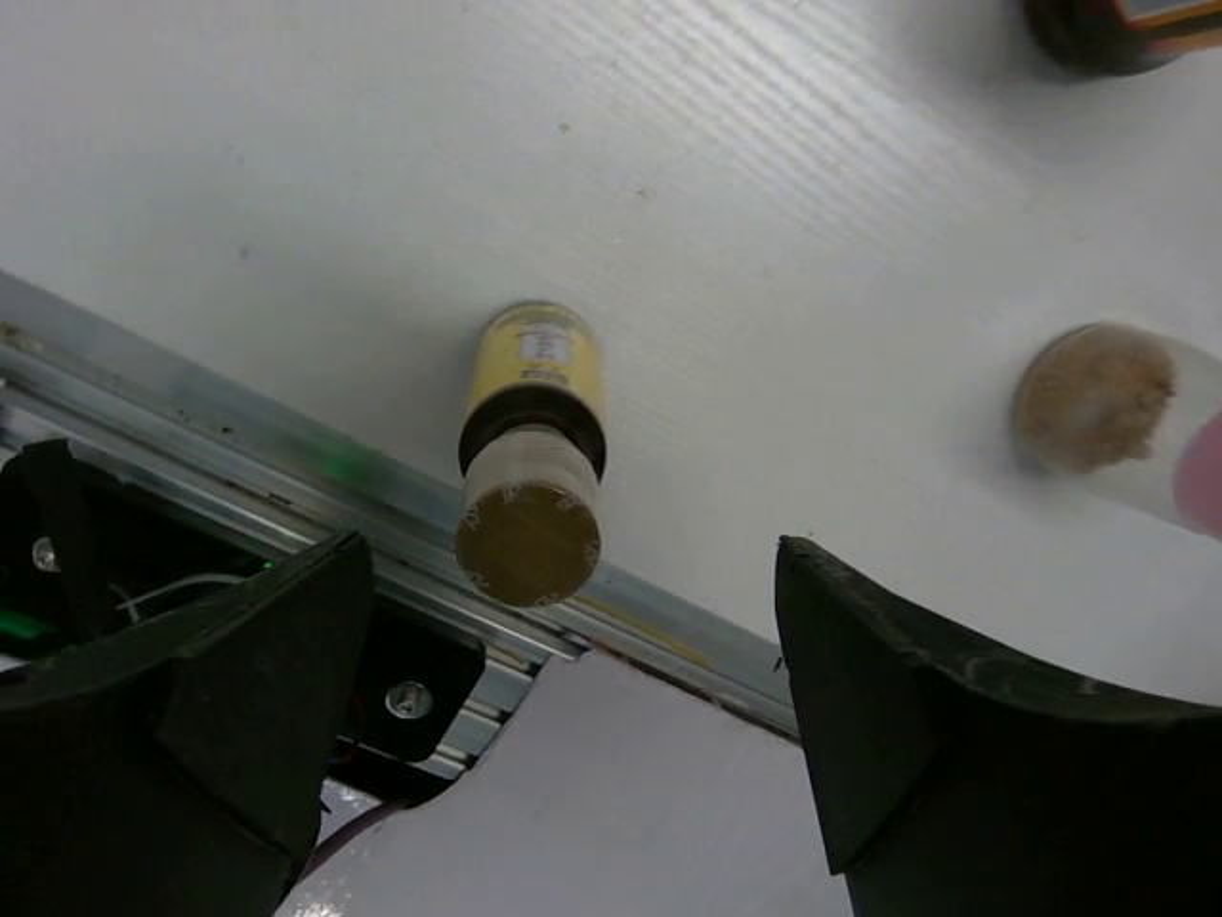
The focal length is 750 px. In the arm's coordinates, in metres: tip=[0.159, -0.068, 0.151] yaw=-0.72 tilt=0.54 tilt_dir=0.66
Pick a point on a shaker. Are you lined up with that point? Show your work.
Shaker: pixel (1117, 411)
Spot straight below the gripper: (566, 530)
Gap right in the image: about 0.195 m
Gap up in the image: about -0.004 m
Image right, in the arm's axes = (cos(yaw), sin(yaw)) = (cos(-0.72), sin(-0.72)) = (0.752, -0.659)
Image up, in the arm's axes = (-sin(yaw), cos(yaw)) = (0.659, 0.752)
Move = gap right * image right + gap up * image up = 0.195 * (0.752, -0.659) + (-0.004) * (0.659, 0.752) = (0.144, -0.132) m
Target = tip + move = (0.159, -0.068) + (0.144, -0.132) = (0.303, -0.200) m
Length of the move = sqrt(0.144^2 + (-0.132)^2) = 0.195 m
Lined up (within 0.02 m)? 0.195 >= 0.02, so no
